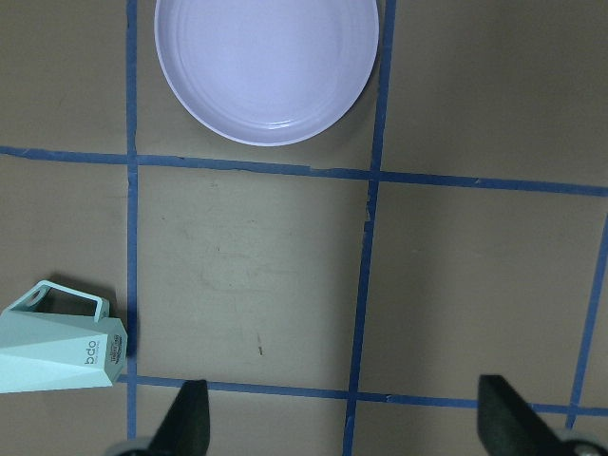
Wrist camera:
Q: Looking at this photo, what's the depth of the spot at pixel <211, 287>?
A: The spot at pixel <211, 287> sits about 0.458 m away.
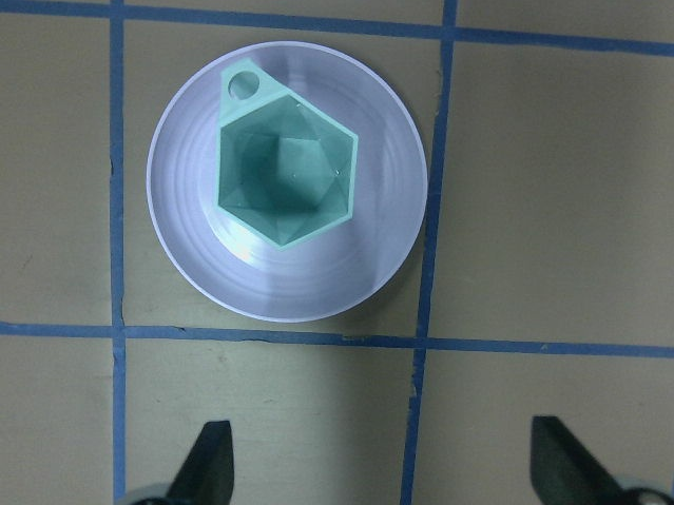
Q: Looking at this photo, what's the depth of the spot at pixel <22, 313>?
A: The spot at pixel <22, 313> sits about 0.381 m away.
